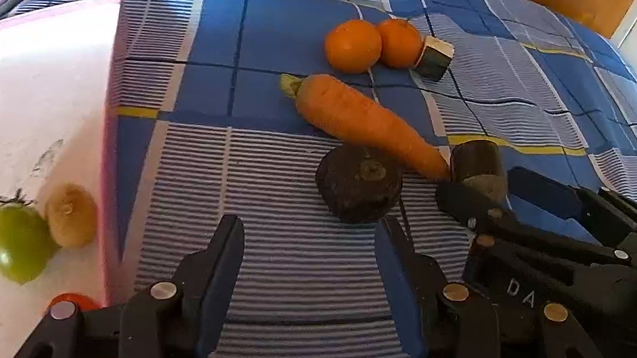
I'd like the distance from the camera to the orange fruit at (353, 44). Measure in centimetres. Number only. 22.6
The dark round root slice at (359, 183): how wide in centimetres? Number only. 4.2
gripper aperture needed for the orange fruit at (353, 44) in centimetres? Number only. 3.9
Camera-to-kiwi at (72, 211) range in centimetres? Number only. 11.1
